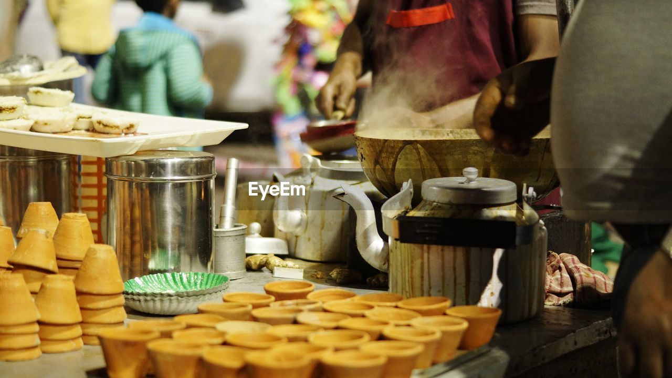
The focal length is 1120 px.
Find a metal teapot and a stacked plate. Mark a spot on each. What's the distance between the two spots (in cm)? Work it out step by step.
Metal teapot: at (457, 241), depth ≈ 156.7 cm
Stacked plate: at (173, 292), depth ≈ 165.3 cm
Gap across the image ≈ 41.9 cm
Depth gap = 165.3 - 156.7 = 8.6 cm
Total distance = √(gap across the image² + depth gap²) = √(41.9² + 8.6²) = 42.8 cm
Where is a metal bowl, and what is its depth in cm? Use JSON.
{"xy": [448, 159], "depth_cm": 173.6}
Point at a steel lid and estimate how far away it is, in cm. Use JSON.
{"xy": [161, 166], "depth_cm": 176.1}
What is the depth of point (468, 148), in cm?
172.9
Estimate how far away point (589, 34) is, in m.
1.37
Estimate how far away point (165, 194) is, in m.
1.77
